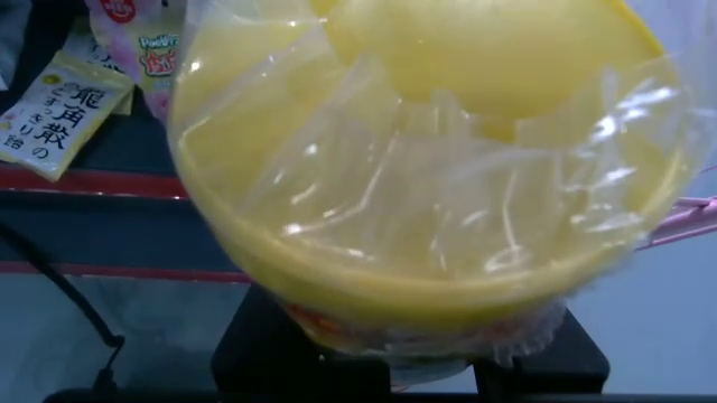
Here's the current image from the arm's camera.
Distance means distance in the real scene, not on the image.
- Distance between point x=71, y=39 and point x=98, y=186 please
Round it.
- About 26 cm.
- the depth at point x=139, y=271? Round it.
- It's roughly 88 cm from the lens.
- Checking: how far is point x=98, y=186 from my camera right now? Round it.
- The depth is 54 cm.
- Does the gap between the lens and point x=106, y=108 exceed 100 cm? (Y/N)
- N.
